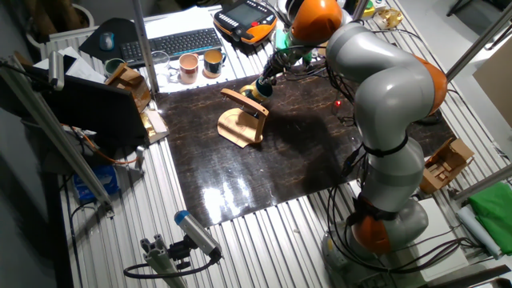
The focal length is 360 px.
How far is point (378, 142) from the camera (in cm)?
83.1
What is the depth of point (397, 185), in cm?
88.5
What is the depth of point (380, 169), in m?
0.89
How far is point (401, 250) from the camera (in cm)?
96.0
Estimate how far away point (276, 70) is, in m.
1.27
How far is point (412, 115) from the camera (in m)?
0.80
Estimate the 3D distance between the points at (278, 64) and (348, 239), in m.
0.62
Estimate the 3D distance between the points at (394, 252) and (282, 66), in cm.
68.5
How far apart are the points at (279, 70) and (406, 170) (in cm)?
58.7
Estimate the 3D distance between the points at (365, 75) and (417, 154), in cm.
23.1
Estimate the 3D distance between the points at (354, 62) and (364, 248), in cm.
48.7
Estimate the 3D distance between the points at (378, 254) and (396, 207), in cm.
14.5
